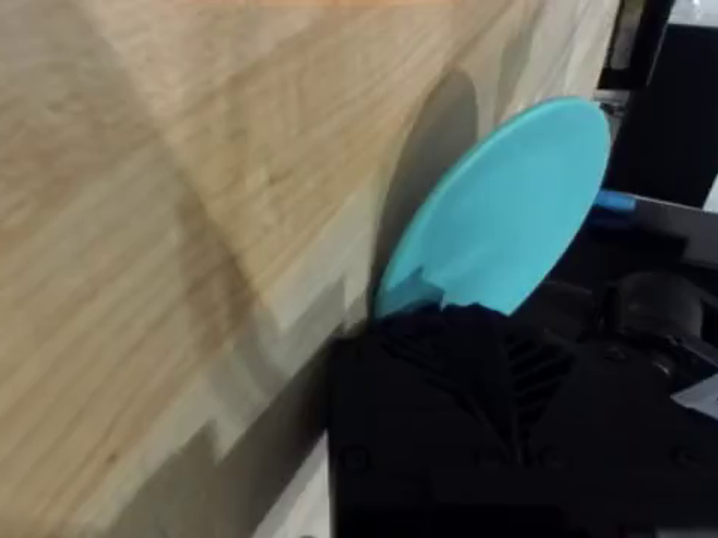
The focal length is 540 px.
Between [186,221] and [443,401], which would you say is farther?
[443,401]

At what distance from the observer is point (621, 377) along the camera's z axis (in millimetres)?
155

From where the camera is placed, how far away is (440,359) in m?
0.16

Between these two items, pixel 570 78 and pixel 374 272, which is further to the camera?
pixel 570 78

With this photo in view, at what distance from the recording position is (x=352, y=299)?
0.16 m

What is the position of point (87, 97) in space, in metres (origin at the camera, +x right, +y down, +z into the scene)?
(-0.032, -0.020, 0.062)

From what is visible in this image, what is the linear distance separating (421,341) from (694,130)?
6.972ft

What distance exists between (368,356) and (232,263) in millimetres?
74

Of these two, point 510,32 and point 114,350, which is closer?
point 114,350

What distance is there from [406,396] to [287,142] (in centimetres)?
7.4

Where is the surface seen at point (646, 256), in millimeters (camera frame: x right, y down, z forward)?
(923, -40, 1843)

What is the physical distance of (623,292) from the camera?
1.375 feet

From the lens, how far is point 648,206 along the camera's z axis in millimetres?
1981

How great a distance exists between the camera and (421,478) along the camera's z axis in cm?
12.3

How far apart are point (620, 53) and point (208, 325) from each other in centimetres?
122.4

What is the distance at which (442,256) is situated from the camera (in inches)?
7.35

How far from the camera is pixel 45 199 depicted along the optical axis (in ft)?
0.20

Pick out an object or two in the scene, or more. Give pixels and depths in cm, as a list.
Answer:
- plate [506, 202]: 19.1 cm
